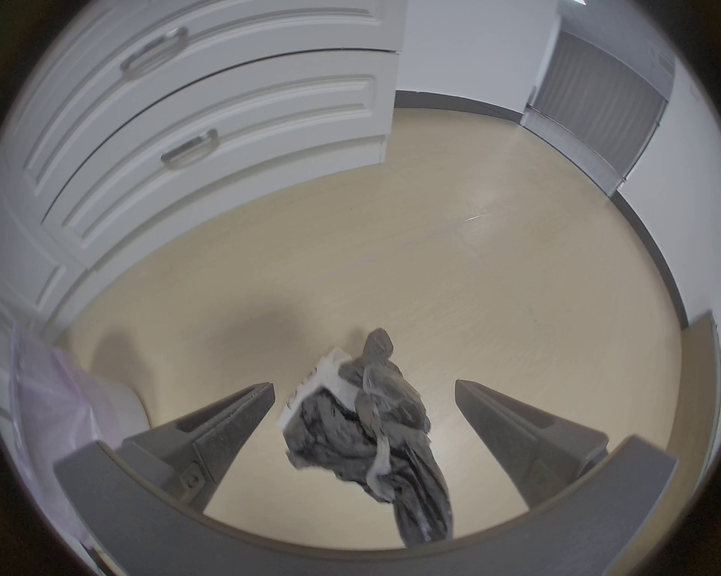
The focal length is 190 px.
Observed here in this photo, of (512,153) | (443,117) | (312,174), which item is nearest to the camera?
(312,174)

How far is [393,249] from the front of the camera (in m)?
0.319

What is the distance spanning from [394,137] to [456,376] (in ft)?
2.297

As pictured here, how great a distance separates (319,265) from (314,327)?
0.098 metres

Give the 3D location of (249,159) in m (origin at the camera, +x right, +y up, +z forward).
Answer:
(-0.208, 0.242, 0.292)

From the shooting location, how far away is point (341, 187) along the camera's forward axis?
15.52 inches

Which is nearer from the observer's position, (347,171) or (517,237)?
(517,237)

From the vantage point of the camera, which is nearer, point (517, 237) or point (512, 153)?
point (517, 237)

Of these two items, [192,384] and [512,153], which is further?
[512,153]

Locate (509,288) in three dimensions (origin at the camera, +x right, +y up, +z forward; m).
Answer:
(0.259, 0.000, 0.289)

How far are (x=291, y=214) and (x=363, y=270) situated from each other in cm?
19.0

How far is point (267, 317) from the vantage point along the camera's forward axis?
10.20 inches

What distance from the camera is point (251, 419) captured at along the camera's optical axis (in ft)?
0.222

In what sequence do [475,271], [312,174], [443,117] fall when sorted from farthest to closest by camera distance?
[443,117]
[312,174]
[475,271]

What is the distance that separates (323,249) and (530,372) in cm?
38.2

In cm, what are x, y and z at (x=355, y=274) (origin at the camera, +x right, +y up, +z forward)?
(-0.8, 2.1, 29.5)

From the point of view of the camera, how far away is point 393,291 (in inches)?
11.10

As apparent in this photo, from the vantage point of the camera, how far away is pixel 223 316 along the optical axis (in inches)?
10.11

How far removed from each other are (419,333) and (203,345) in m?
0.314

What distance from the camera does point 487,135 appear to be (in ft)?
2.223

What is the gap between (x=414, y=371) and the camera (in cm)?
23.0

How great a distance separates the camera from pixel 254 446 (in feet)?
0.586
